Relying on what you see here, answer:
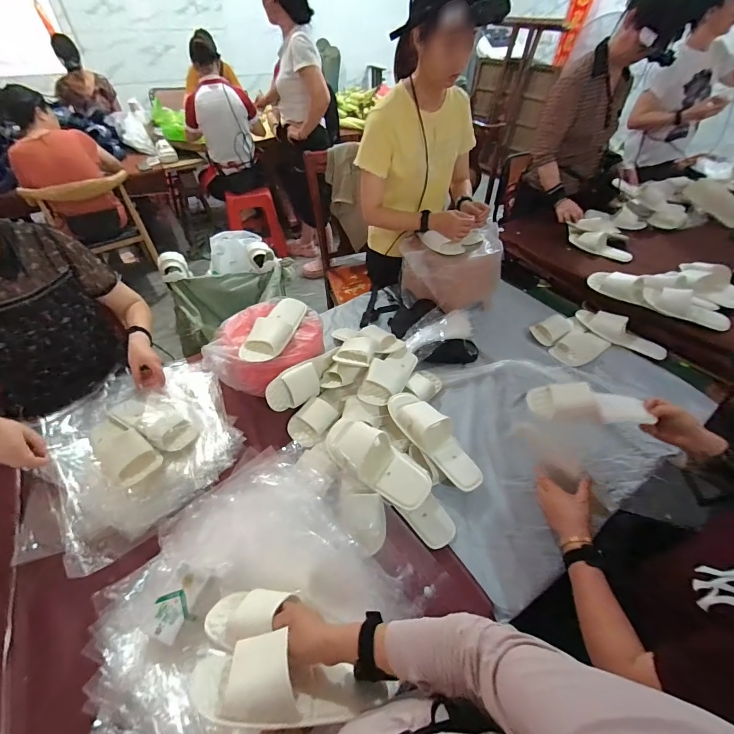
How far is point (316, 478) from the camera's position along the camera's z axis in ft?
2.429

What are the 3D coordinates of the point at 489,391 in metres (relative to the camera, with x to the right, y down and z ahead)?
(0.331, 0.067, 0.974)

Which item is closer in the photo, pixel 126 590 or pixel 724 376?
pixel 126 590

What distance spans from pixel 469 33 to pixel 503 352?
0.793 m

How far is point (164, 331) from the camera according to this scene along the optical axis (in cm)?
197.6

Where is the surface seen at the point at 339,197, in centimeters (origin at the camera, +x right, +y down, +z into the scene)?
(-12.0, -73.5, 156.2)

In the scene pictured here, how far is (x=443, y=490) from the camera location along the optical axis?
2.624 feet

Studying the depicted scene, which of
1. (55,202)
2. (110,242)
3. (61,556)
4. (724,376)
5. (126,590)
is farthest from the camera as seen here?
(110,242)

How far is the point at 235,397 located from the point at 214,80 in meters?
1.788

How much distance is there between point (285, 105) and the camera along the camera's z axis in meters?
1.650

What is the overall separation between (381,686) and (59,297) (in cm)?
106.8

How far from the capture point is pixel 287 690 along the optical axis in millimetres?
432

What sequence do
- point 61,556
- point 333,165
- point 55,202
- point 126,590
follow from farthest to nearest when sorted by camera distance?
point 55,202, point 333,165, point 61,556, point 126,590

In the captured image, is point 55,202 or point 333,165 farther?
point 55,202

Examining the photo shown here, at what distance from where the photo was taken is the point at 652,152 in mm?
1487

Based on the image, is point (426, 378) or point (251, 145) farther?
point (251, 145)

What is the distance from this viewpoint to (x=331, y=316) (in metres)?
1.195

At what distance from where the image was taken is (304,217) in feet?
7.681

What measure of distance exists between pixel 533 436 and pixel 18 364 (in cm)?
124.1

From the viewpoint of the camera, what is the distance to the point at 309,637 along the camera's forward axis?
468 millimetres

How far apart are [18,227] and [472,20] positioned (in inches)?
44.59

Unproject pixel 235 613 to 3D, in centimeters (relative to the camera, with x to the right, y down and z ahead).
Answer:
(-20.1, 37.7, 55.1)

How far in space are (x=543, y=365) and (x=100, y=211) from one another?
2146mm
